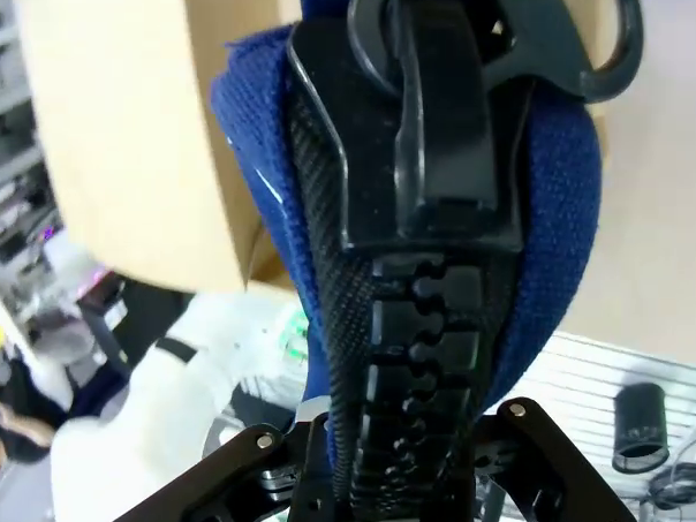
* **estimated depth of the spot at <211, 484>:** 3.3 in
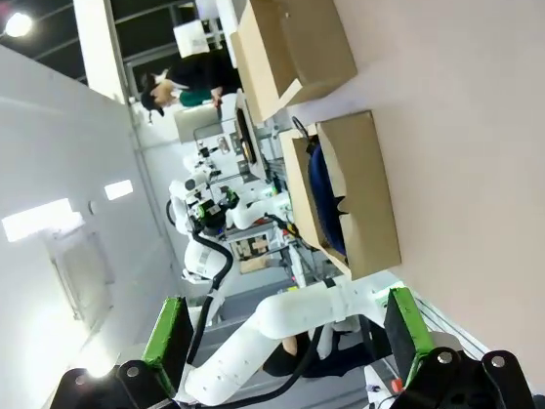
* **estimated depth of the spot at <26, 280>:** 79.1 in
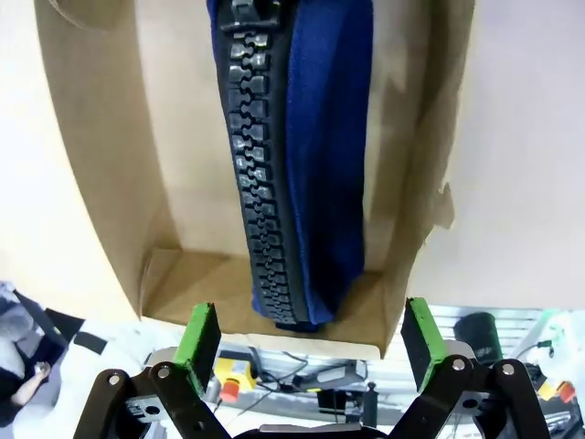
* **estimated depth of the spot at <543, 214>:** 8.3 in
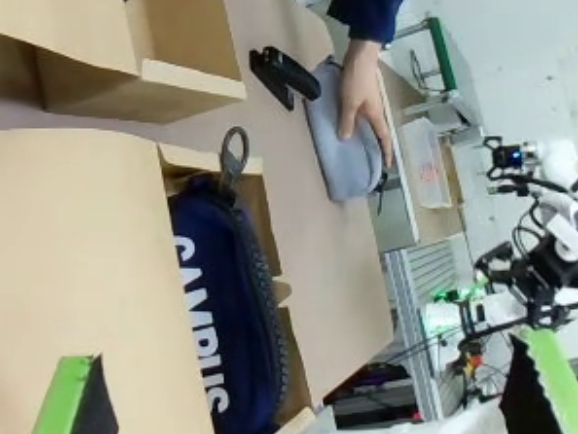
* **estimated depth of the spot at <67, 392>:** 4.8 in
